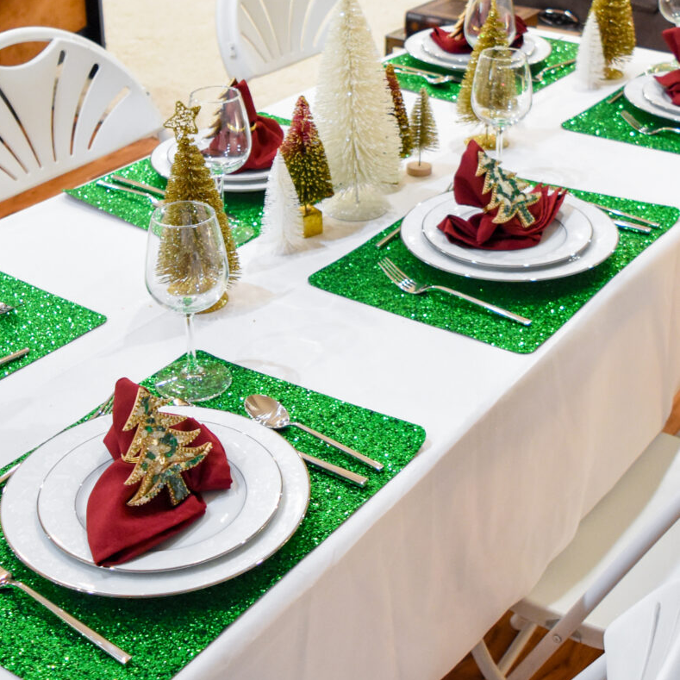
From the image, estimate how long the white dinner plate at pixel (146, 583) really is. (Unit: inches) I'd put the white dinner plate at pixel (146, 583) at 10.7in.
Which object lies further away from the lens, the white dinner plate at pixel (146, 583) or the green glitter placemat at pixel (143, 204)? Farther: the green glitter placemat
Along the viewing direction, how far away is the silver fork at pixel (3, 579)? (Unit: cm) Roughly 136.8cm from the viewpoint.
